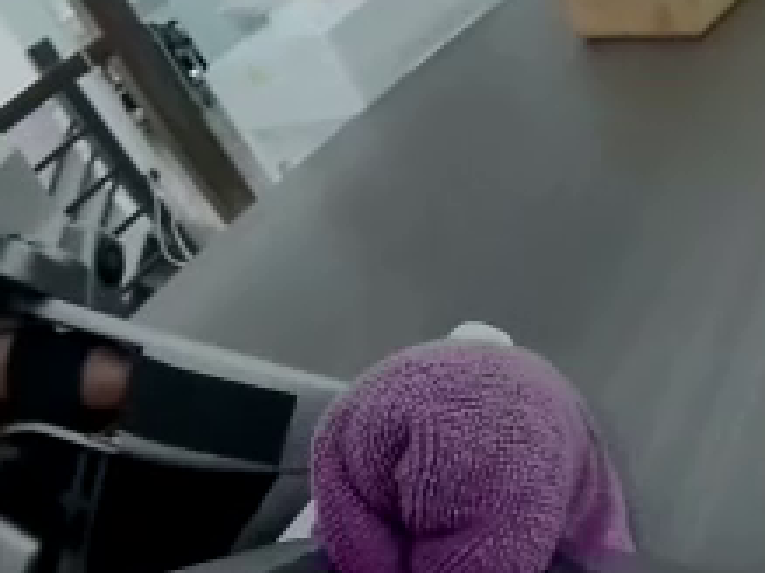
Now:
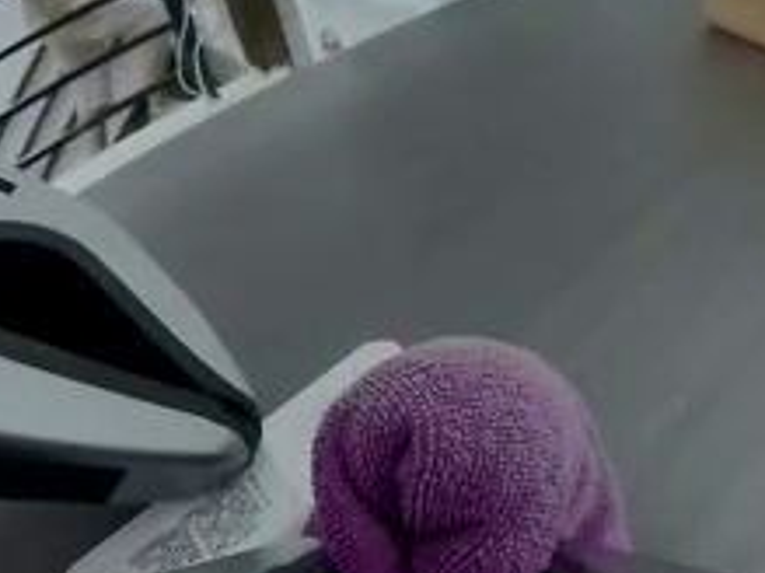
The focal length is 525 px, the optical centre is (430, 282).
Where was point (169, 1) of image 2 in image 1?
[136, 190]
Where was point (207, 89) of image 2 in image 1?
[192, 253]
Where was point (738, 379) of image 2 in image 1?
[672, 272]
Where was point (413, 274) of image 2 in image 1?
[400, 299]
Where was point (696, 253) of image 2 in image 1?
[614, 202]
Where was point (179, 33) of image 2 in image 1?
[154, 215]
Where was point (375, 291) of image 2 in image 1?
[373, 322]
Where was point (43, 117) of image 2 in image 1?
hidden
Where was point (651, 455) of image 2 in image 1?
[619, 350]
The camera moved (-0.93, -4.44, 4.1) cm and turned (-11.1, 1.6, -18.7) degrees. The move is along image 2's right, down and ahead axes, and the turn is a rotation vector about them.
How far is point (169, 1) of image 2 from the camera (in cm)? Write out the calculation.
Same point in image 1: (136, 190)
Lens distortion: too large to triangulate
Depth by eye ≈ 177.1 cm
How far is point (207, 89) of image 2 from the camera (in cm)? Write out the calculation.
Same point in image 1: (192, 253)
Lens distortion: too large to triangulate
Depth by eye ≈ 179.9 cm
